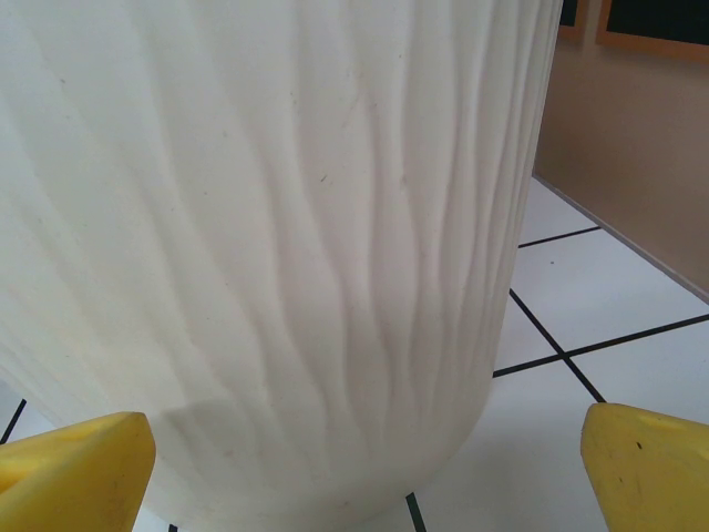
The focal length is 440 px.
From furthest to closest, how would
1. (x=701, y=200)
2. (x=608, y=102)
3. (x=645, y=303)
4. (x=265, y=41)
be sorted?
1. (x=608, y=102)
2. (x=701, y=200)
3. (x=645, y=303)
4. (x=265, y=41)

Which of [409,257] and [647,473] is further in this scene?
[409,257]

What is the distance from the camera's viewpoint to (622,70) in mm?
347

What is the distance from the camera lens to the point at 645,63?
0.326 m

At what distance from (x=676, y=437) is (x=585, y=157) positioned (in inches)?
15.45

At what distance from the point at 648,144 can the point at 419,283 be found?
319 millimetres

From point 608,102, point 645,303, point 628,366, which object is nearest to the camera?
point 628,366

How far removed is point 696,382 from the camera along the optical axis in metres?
0.206

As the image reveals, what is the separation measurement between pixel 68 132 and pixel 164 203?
1.7 centimetres

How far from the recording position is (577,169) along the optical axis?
0.420 m

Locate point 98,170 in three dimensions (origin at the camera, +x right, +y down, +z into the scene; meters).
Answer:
(-0.041, -0.016, 0.069)

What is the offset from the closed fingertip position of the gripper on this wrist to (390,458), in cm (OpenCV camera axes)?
(1.1, 3.2, 6.2)

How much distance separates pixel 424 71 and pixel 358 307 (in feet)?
0.174

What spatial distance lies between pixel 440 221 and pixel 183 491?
121 mm

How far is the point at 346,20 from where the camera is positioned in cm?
6.7

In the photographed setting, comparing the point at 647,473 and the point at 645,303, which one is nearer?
the point at 647,473

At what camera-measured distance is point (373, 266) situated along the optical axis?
0.099 meters

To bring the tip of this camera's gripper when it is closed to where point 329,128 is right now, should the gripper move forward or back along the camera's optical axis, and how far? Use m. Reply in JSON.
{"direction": "back", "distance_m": 0.017}

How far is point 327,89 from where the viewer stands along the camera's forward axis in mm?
72

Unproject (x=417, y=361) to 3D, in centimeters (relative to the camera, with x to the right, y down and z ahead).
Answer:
(1.9, 2.7, 13.0)

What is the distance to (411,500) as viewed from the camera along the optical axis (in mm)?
179

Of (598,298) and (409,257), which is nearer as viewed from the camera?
(409,257)

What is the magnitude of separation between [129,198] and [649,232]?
0.369 m

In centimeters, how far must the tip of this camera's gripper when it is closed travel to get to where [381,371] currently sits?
3.1

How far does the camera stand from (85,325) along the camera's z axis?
90mm

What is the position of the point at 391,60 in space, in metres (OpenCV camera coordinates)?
(0.006, -0.036, 0.074)

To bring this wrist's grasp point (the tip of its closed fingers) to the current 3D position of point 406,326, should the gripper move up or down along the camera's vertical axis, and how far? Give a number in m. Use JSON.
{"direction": "up", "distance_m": 0.019}
